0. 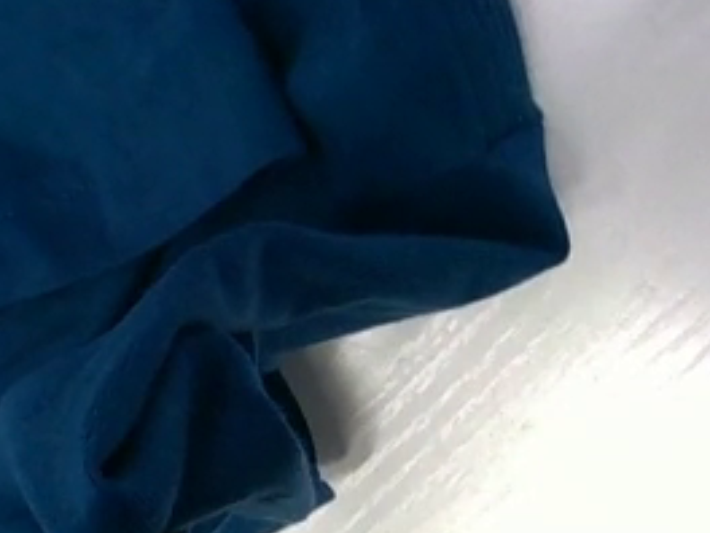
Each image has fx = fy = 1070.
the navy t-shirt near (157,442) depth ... 5 inches.
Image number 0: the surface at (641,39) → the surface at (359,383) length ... 3 inches.
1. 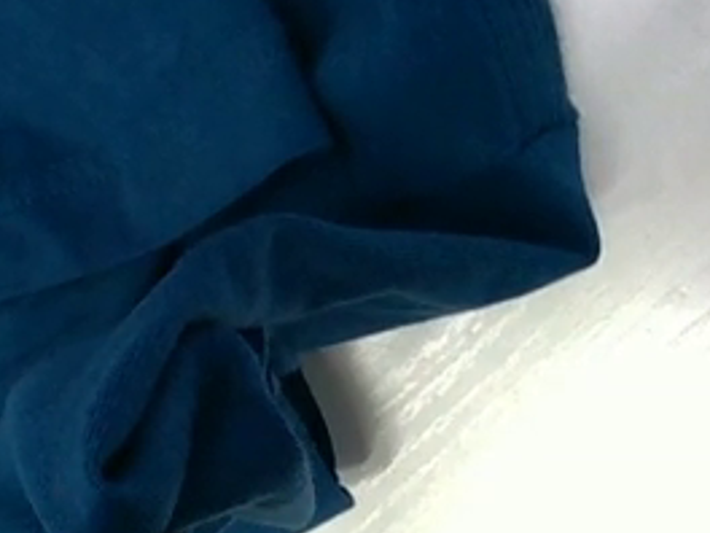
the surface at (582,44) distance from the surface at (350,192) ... 2 inches.
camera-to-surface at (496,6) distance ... 7 inches.
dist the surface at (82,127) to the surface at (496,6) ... 3 inches.
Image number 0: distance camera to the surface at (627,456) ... 8 inches.
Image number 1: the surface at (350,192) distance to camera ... 8 inches.
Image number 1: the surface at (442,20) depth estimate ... 7 inches.
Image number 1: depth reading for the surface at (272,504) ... 6 inches.
